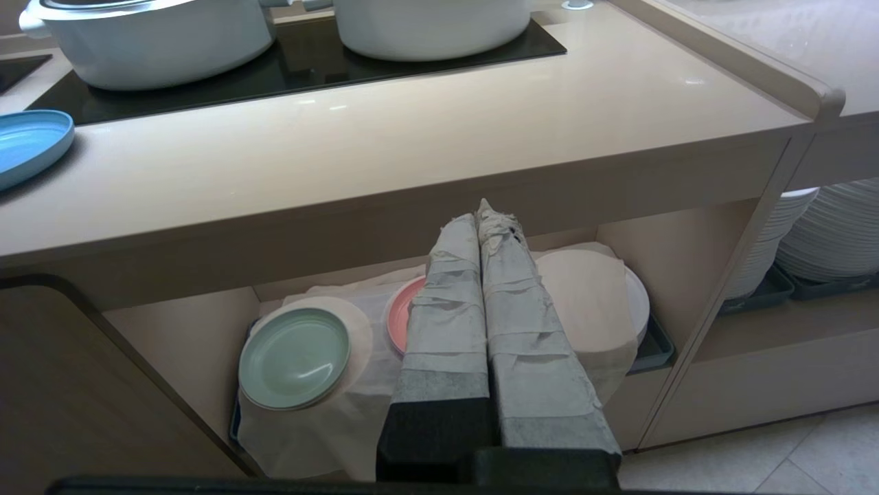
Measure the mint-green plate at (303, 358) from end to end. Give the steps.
True size ≈ 18.6 cm
Endpoints: (240, 358), (348, 358)
Size in pixels = 348 − 240 = 108 px
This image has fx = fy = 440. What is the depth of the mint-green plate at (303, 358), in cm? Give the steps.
Depth = focal length × true size ÷ size in pixels = 440 × 18.6 ÷ 108 = 75.8 cm
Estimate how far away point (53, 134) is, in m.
0.542
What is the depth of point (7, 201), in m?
0.458
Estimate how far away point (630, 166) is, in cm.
43.9
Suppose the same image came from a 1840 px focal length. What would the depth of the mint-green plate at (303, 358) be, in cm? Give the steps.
Depth = focal length × true size ÷ size in pixels = 1840 × 18.6 ÷ 108 = 316.9 cm
